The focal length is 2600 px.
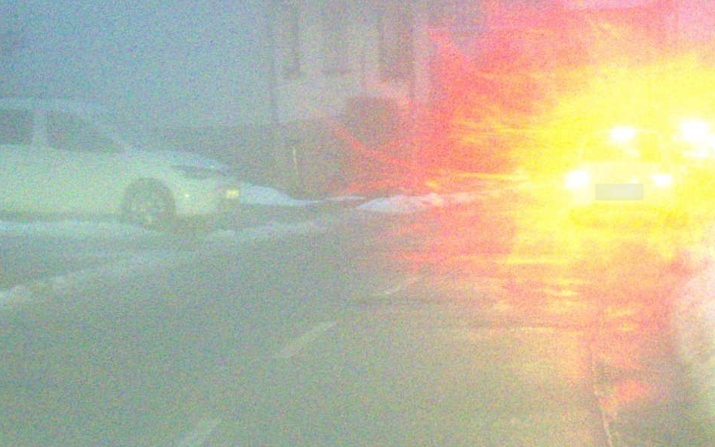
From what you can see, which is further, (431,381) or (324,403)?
(431,381)

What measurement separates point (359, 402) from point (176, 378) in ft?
6.67

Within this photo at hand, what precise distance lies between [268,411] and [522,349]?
3594 mm

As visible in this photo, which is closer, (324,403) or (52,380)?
(324,403)

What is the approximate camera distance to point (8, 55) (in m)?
43.1

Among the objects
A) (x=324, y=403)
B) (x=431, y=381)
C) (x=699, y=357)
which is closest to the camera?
(x=324, y=403)

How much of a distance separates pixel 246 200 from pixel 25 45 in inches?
398

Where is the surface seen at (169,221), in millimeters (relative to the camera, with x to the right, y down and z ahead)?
(-2517, -34, 34700)

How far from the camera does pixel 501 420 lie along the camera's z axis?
44.8 feet

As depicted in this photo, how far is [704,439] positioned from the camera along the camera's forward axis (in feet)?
41.8

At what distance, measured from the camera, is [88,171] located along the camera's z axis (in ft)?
115

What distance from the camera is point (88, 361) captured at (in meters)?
16.7

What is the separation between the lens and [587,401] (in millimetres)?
14673

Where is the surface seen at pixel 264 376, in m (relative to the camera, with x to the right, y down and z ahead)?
(-0.57, 0.93, 15.91)

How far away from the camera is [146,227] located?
108 feet

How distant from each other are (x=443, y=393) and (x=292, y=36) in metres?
31.9

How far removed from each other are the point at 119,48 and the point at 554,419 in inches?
1345

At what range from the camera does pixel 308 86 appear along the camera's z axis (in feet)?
155

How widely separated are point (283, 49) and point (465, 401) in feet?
107

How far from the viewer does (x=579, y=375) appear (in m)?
16.0

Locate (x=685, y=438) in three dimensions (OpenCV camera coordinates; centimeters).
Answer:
(163, 106, 1299)

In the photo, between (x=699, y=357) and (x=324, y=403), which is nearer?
(x=324, y=403)

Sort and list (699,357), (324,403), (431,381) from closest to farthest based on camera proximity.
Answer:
(324,403) → (431,381) → (699,357)
